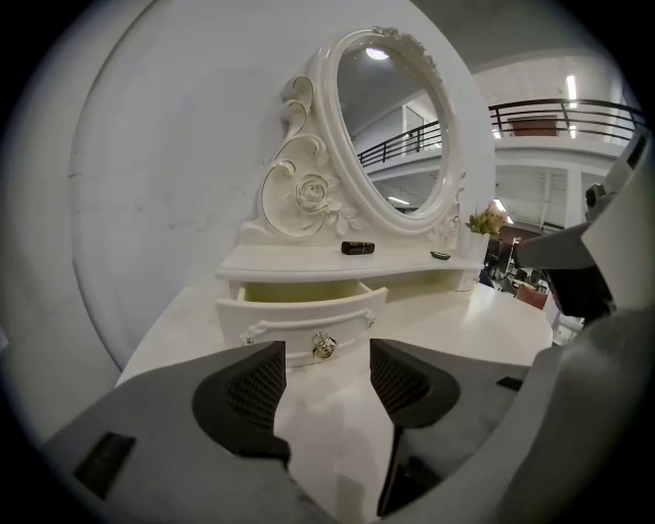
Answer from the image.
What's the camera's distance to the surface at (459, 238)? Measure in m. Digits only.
0.509
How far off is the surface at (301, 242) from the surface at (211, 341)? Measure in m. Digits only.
0.212
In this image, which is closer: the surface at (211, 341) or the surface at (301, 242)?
surface at (211, 341)
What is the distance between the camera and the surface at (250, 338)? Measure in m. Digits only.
0.107
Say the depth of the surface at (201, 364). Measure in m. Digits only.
0.052
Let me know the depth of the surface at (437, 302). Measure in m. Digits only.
0.331
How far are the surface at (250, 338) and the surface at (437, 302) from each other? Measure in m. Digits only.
0.403
